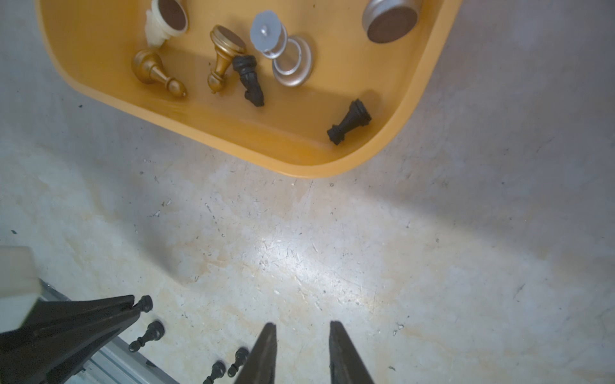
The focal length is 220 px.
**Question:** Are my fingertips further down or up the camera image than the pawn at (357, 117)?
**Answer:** down

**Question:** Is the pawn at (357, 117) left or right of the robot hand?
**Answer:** right

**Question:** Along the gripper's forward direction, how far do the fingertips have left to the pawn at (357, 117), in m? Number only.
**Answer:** 0.081

